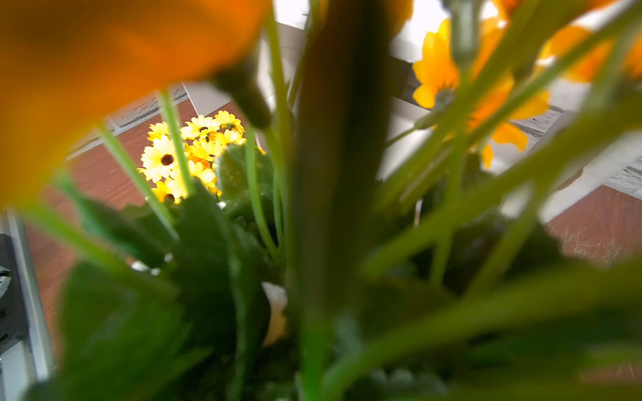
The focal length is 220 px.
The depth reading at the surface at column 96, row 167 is 445 millimeters.
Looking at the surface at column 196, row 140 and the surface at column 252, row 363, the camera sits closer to the surface at column 252, row 363.
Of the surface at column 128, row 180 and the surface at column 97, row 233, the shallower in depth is the surface at column 97, row 233.
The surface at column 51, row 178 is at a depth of 57 millimeters.
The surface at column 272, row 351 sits 67 millimeters from the camera.
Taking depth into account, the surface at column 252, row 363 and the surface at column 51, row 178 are 70 millimeters apart.
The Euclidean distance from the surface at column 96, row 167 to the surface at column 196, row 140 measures 373 millimeters.
